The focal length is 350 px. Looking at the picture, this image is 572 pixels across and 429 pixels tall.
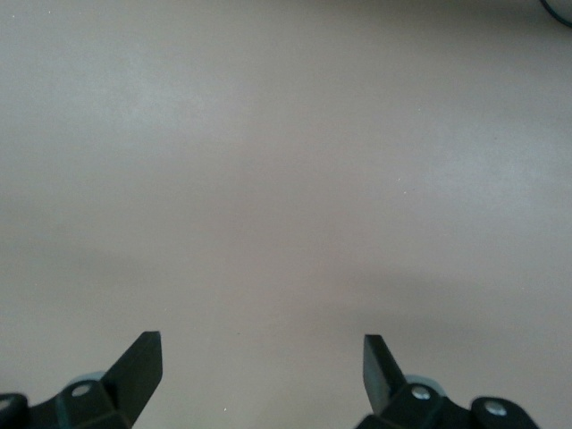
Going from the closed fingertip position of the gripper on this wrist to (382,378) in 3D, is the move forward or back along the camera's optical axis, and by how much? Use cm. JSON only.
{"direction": "back", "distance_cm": 4.7}

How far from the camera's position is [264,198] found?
0.553 meters

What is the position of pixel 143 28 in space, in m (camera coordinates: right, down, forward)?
(-0.218, -0.283, 0.517)

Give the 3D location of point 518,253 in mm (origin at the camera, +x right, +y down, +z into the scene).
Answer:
(380, 62, 564)

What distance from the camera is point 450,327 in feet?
1.909

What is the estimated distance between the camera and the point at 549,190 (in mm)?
551

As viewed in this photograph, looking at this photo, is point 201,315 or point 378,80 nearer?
point 378,80

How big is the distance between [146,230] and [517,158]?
60.5 centimetres

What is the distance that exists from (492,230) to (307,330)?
1.134 feet

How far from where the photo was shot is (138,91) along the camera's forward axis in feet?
1.737

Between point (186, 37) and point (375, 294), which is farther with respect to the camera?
point (375, 294)

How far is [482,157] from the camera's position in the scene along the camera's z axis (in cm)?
54.4

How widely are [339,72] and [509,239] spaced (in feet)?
1.263

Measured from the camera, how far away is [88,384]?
0.372ft

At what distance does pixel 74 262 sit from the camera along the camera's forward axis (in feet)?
1.858

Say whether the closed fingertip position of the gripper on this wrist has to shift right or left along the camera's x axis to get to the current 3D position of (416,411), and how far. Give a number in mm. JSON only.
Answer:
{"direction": "right", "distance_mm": 47}

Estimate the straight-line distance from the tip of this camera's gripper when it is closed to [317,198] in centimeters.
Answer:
40.3

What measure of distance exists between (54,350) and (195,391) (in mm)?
251

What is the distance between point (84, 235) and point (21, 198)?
114 millimetres

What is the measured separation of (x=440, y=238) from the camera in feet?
1.842

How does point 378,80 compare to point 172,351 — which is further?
point 172,351

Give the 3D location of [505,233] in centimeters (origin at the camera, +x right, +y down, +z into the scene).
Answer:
(35.5, 2.9, 56.0)

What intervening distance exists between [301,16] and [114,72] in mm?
297

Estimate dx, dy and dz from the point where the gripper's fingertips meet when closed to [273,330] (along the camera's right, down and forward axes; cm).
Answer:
(-1.5, 13.3, 41.9)

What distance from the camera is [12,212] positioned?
554 millimetres
